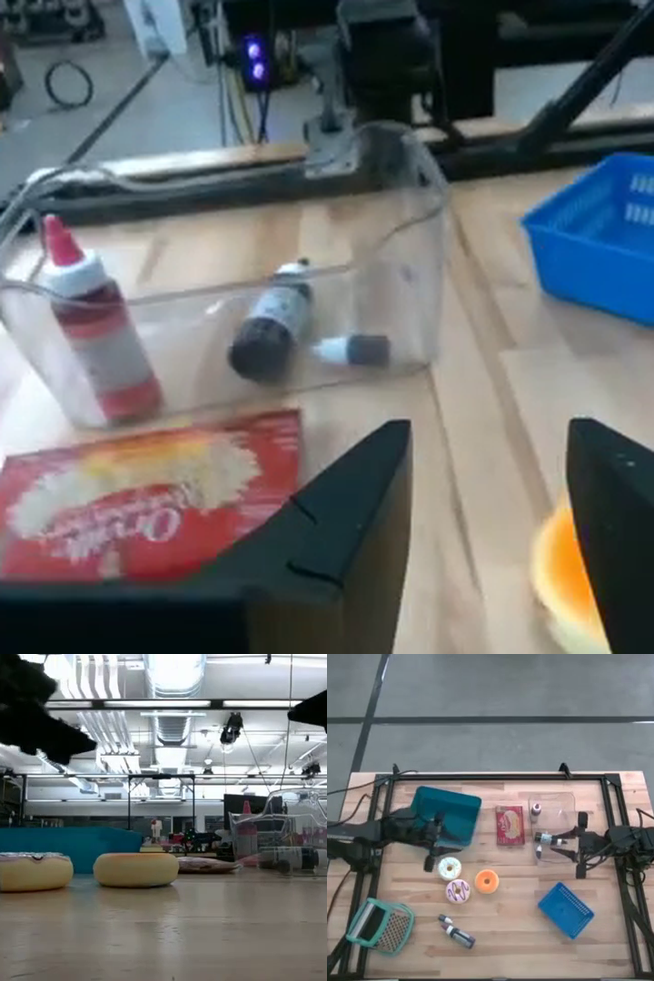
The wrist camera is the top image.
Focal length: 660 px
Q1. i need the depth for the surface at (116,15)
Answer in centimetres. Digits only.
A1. 563.4

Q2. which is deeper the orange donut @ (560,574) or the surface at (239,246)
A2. surface at (239,246)

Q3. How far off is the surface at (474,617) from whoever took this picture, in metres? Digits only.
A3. 0.264

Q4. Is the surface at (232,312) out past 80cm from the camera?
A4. no

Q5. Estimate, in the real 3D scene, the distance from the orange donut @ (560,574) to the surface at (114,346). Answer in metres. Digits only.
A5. 0.258

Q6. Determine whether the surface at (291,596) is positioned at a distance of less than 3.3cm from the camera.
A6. no

